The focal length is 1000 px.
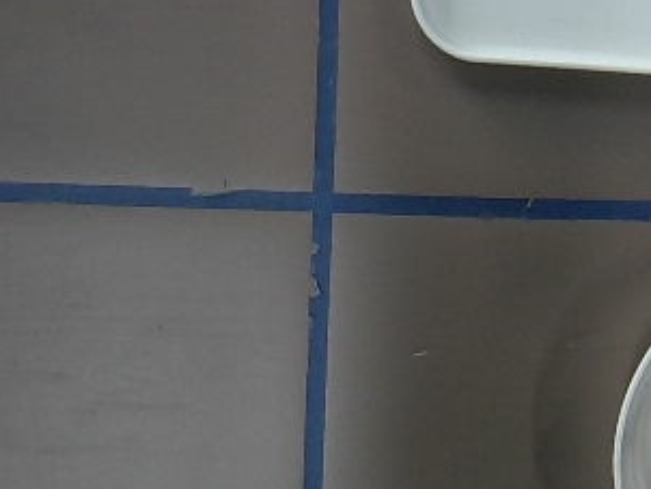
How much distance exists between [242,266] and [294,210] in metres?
0.034

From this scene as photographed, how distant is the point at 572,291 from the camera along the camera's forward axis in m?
0.433

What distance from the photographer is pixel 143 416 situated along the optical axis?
0.448m

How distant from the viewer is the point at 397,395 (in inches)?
17.41

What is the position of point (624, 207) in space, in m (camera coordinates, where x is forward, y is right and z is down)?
(0.426, 0.128, -0.016)

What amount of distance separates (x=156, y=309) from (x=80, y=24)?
0.123m

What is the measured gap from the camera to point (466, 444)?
1.459 ft

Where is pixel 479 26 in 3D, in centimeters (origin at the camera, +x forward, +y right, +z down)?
(41.5, 6.3, -8.9)

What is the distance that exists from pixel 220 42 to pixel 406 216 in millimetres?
106

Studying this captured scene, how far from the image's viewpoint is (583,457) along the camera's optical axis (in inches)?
17.47

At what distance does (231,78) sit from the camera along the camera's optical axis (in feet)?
1.391

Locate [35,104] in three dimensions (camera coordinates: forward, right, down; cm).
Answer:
(42.9, -12.2, -5.8)

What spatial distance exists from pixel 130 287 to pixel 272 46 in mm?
121

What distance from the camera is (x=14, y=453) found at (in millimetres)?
453

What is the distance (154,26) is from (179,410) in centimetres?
16.6

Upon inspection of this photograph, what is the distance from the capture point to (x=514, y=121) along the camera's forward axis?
0.422m

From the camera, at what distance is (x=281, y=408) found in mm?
445

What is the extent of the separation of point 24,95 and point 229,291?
0.119 meters
